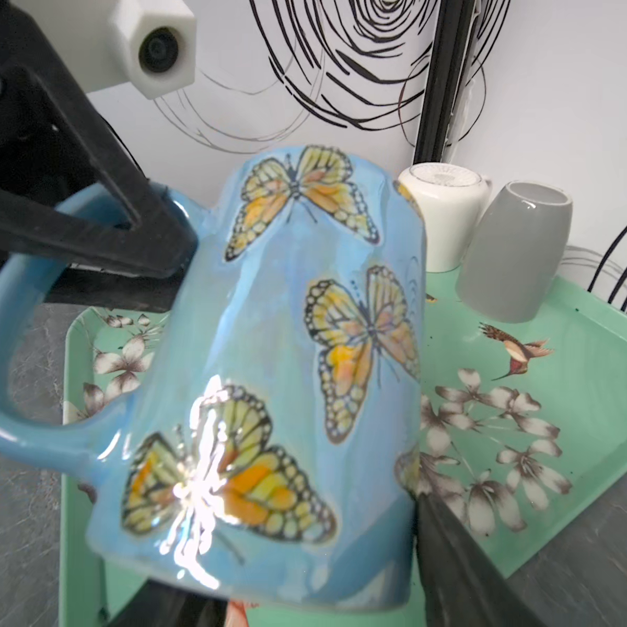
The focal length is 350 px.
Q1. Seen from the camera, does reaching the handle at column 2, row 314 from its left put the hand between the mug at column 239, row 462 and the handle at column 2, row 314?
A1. no

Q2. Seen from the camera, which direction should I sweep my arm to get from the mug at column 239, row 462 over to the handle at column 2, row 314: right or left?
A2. left

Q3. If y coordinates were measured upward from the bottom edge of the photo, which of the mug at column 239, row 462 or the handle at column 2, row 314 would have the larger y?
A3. the handle

